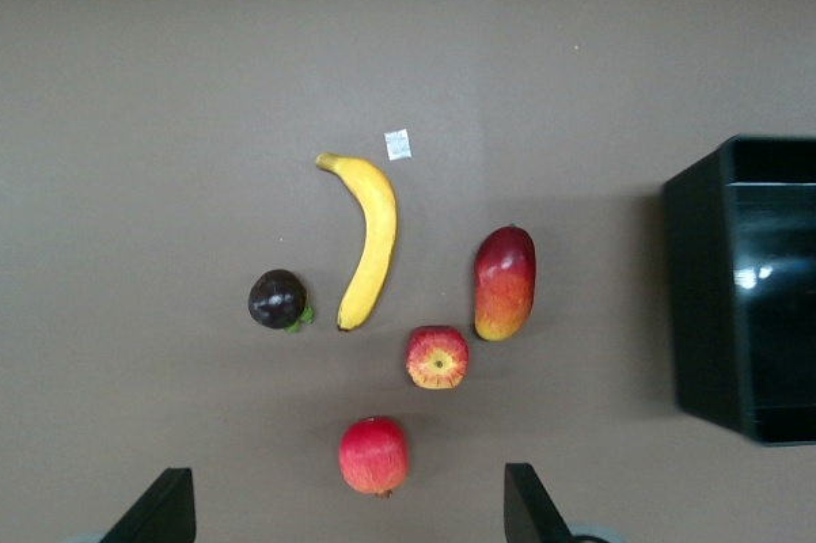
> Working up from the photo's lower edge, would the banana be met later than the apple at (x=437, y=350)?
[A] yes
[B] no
A
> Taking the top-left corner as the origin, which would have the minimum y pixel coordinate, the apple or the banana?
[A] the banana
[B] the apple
A
